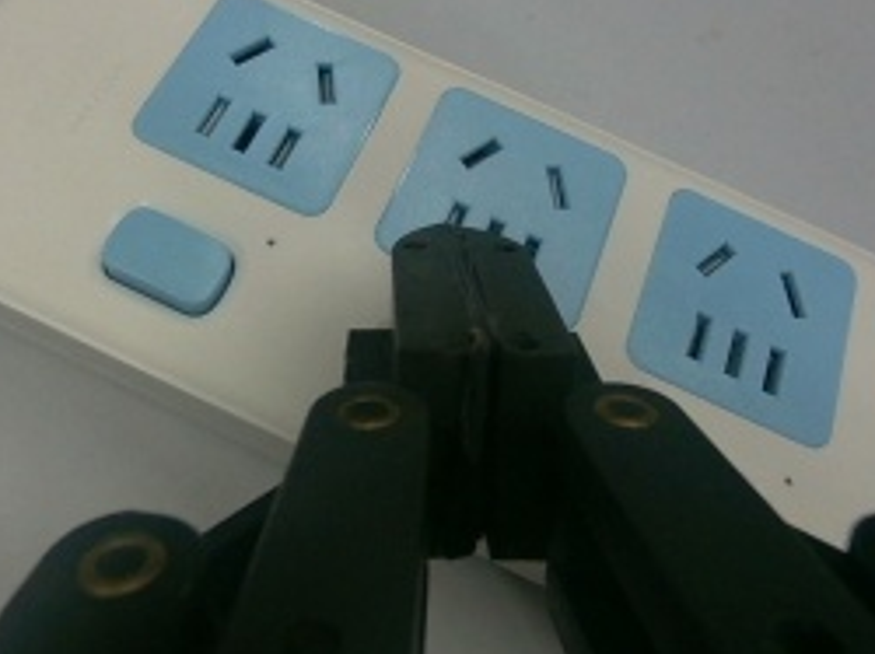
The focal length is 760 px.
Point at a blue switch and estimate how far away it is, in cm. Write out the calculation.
Location: (169, 257)
Opposite edges: (113, 233), (226, 289)
Apparent size = √((226 - 113)² + (289 - 233)²) = 126 px
Actual size ≈ 1.9 cm
Depth = focal length · actual size / apparent size = 760 · 1.9 / 126 = 11.5 cm
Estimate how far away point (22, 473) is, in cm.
12.4
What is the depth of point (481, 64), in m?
0.171
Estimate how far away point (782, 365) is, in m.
0.118
